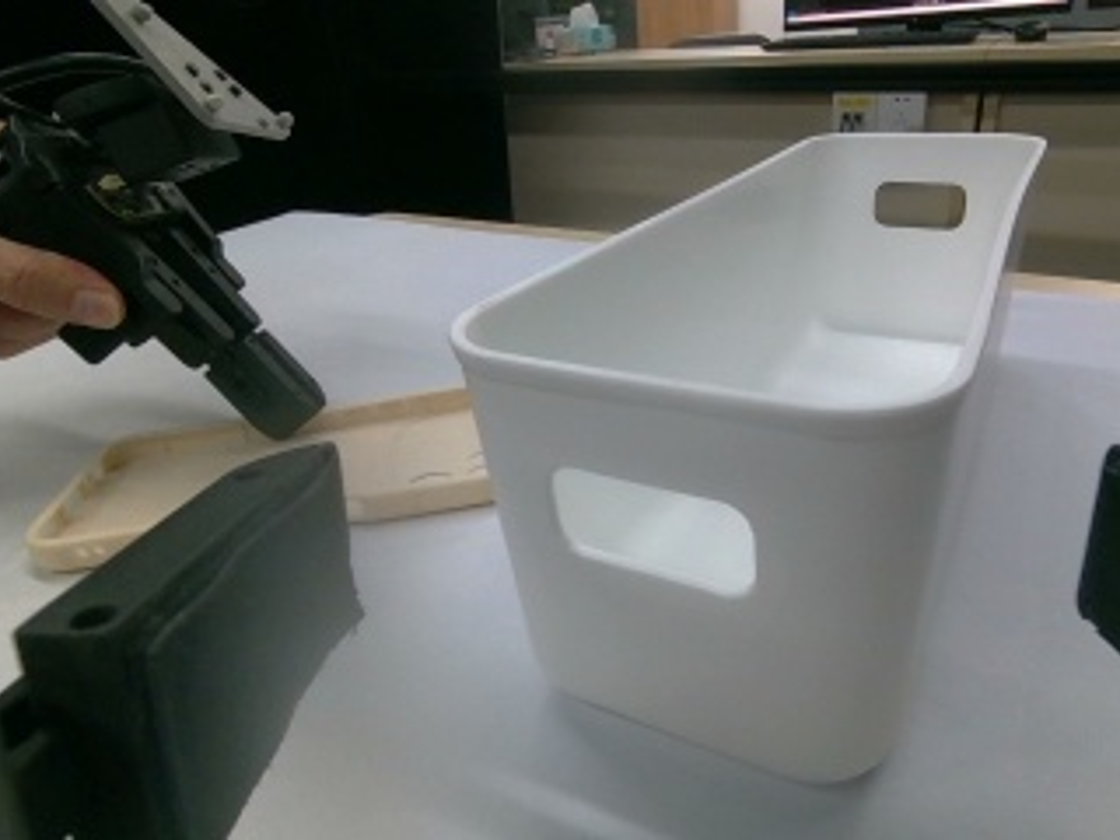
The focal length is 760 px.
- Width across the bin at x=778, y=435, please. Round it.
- 9 cm
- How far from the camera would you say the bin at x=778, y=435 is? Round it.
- 11 cm
